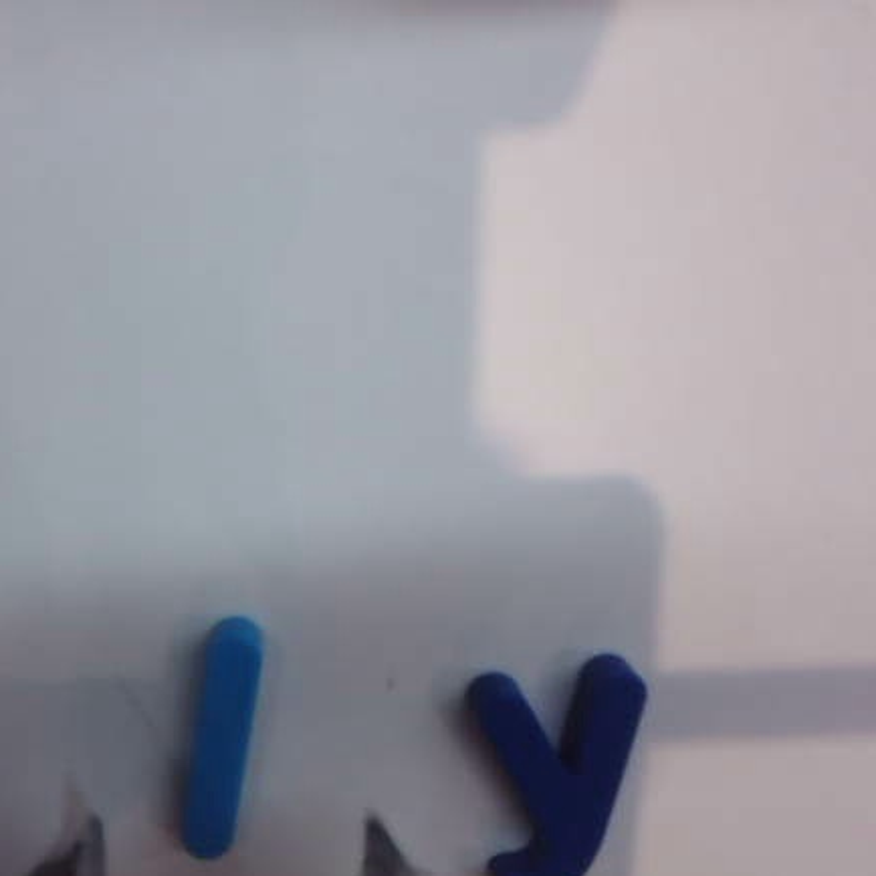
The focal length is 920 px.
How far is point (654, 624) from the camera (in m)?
0.127
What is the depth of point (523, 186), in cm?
11.4
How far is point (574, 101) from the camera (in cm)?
11.2
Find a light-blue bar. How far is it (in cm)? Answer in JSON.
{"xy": [219, 737], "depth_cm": 12.1}
